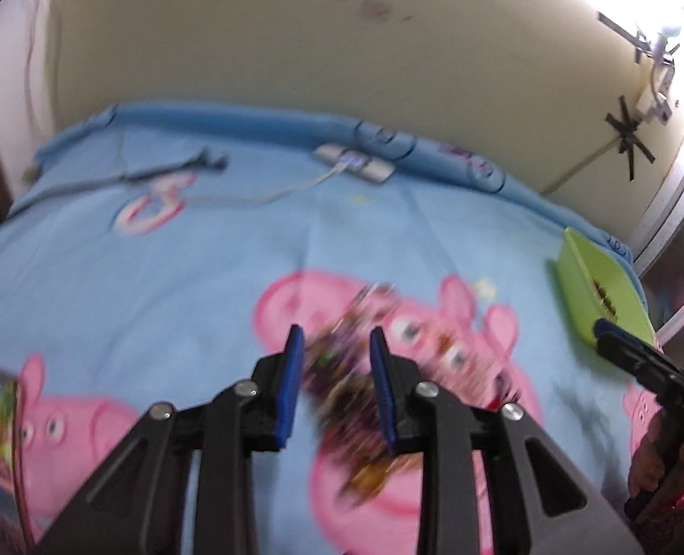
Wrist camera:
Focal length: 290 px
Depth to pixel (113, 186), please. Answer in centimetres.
22.1 centimetres
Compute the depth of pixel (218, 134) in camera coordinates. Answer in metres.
0.316 metres
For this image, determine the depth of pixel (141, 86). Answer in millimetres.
266 millimetres
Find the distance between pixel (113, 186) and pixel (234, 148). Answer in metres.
0.155 metres
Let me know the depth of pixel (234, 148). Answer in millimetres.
308 millimetres
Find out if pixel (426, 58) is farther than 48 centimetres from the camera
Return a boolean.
False
